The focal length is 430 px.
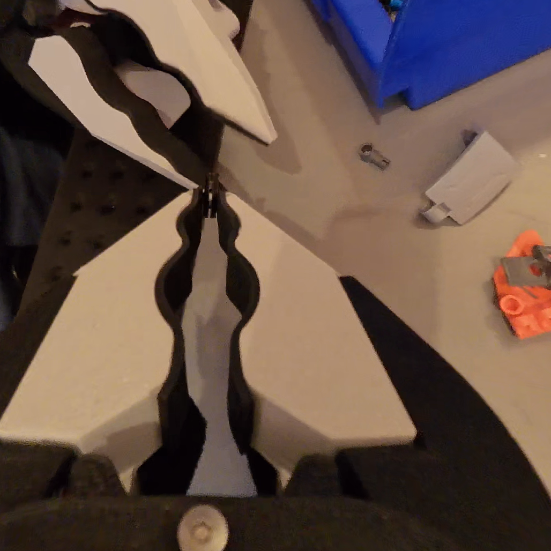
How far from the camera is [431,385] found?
79mm

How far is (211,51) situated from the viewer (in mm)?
140

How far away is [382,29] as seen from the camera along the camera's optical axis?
0.177 meters

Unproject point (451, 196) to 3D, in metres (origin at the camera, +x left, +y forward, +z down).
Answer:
(-0.072, 0.194, -0.035)

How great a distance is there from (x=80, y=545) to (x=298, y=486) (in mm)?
28

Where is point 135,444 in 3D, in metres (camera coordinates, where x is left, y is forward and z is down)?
(0.023, 0.069, 0.027)

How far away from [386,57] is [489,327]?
114 millimetres

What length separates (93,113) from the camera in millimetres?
166

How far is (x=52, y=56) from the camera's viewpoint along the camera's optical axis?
159 mm

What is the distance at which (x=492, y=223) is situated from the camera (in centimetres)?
20.1

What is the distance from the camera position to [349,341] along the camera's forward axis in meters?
0.084

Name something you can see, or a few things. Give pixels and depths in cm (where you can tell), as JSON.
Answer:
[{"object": "blue bin", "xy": [529, 10], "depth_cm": 17.2}, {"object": "small black pin", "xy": [209, 191]}, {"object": "grey table", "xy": [509, 391], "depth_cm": 18.6}]

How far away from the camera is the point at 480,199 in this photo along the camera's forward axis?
0.196 metres
